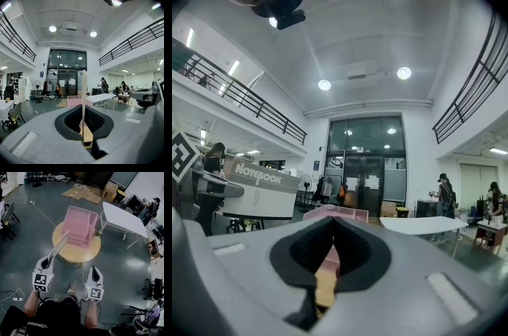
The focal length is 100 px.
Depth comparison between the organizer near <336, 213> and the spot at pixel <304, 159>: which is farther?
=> the spot at pixel <304, 159>
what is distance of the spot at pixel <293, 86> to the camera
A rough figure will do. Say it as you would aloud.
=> three hundred twenty-six centimetres
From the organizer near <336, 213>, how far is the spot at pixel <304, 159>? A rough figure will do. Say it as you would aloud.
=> four hundred forty-eight centimetres
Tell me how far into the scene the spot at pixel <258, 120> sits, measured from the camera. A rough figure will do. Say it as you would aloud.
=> two hundred thirty-four centimetres
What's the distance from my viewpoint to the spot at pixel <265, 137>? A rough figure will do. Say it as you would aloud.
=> two hundred seventy-four centimetres
